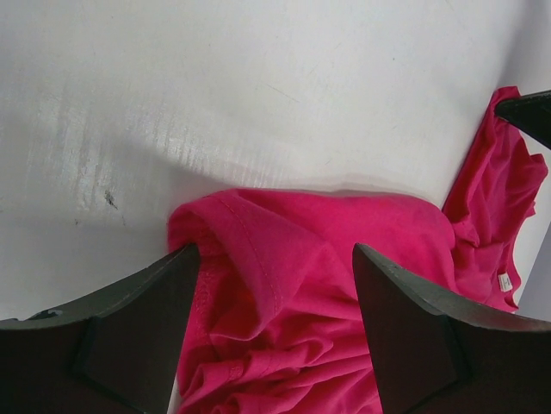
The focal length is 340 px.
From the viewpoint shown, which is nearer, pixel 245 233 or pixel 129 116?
pixel 129 116

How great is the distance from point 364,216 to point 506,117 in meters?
0.20

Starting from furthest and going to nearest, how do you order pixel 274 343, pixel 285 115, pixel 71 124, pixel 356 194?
pixel 356 194
pixel 274 343
pixel 285 115
pixel 71 124

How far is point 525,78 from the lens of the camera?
0.35 meters

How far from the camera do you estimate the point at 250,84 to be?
5.84 inches

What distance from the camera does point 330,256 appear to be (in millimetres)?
194

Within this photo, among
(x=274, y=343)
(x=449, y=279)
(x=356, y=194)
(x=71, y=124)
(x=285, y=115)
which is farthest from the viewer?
(x=449, y=279)

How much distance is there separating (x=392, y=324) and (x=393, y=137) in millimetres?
159

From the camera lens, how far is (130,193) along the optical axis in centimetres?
12.9

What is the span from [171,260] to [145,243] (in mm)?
25

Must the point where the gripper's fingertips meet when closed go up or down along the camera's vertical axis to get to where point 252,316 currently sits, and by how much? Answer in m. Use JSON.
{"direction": "down", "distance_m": 0.031}

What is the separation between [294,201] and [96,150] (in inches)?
3.76

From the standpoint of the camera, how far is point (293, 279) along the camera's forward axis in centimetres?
16.6

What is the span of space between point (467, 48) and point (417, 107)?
74 mm

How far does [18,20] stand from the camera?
0.314 ft

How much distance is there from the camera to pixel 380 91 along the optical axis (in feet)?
0.68

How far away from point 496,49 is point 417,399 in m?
0.32

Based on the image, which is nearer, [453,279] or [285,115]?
[285,115]

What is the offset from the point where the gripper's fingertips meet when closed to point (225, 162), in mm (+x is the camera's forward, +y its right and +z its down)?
(2, -22, -39)

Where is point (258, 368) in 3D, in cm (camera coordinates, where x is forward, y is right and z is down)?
(17.2, -0.9, 8.0)

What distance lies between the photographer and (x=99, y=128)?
0.380 ft

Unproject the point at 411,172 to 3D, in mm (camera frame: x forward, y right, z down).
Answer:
(256, 103, -30)

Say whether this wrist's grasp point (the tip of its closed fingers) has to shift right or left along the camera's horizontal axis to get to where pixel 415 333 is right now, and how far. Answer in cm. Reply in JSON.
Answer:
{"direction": "right", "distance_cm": 3.6}

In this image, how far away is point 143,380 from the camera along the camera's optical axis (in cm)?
9.2

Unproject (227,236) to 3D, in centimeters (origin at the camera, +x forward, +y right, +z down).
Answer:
(13.7, -2.0, 1.0)

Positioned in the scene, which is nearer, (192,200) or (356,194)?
(192,200)

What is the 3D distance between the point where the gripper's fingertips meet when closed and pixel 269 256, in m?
0.003
